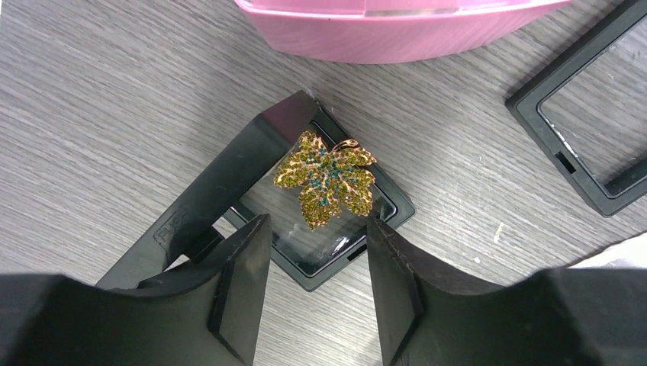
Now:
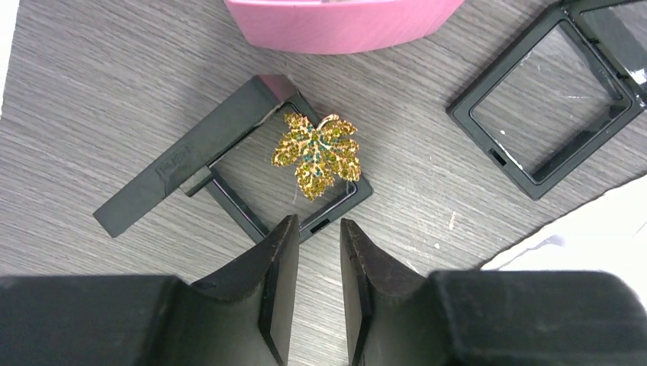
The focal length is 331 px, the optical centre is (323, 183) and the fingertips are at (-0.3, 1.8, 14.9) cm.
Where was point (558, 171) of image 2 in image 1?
[639, 184]
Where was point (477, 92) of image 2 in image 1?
[548, 83]
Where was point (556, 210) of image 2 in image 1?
[627, 229]
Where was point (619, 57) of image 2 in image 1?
out of view
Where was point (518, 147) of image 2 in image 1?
[590, 152]
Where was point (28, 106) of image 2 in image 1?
[21, 75]
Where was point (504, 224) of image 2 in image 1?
[561, 241]
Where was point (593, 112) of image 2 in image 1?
out of view
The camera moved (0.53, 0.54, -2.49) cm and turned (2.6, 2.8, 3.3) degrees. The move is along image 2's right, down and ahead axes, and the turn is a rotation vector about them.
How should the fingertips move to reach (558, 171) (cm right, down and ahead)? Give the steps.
Same point in image 1: (639, 184)
Lens distortion: small
Without the rotation = (639, 184) rotated by (-2.6, -2.8, -3.3) degrees = (609, 182)
Parallax in x = 609 - 558 = 51 px
Pixels from centre = 609 - 323 = 286 px
Depth = (focal length * move right - pixels from centre * move ahead) / parallax = (331 * 0.53 - 286 * (-2.49)) / 51 = (175.43 - (-712.14)) / 51 = 887.57 / 51 = 17.4 cm
Right of the camera ~ 12.5 cm
Down from the camera ~ -0.7 cm
Offset = (right, down, depth) - fingertips = (12.5, -0.7, 17.4) - (-0.3, 1.8, 14.9) = (12.8, -2.5, 2.5) cm
If I closed now, would that point be between the fingertips? no
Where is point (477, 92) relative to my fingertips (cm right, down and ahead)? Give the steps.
Same point in image 1: (548, 83)
Lens distortion: small
Without the rotation = (548, 83) rotated by (-2.6, -2.8, -3.3) degrees = (517, 90)
Parallax in x = 517 - 477 = 40 px
Pixels from centre = 517 - 323 = 194 px
Depth = (focal length * move right - pixels from centre * move ahead) / parallax = (331 * 0.53 - 194 * (-2.49)) / 40 = (175.43 - (-483.06)) / 40 = 658.49 / 40 = 16.5 cm
Right of the camera = (x - centre x) * depth / focal length = (477 - 323) * 16.5 / 331 = 7.7 cm
Down from the camera = (y - centre y) * depth / focal length = (92 - 183) * 16.5 / 331 = -4.5 cm
Offset = (right, down, depth) - fingertips = (7.7, -4.5, 16.5) - (-0.3, 1.8, 14.9) = (8.0, -6.3, 1.6) cm
If I closed now, would that point be between the fingertips? no
